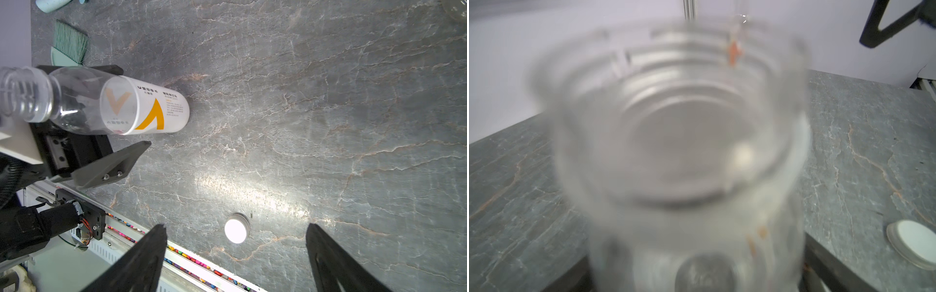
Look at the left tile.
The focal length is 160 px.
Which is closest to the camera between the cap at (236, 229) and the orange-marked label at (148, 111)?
the orange-marked label
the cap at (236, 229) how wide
approximately 1.6 in
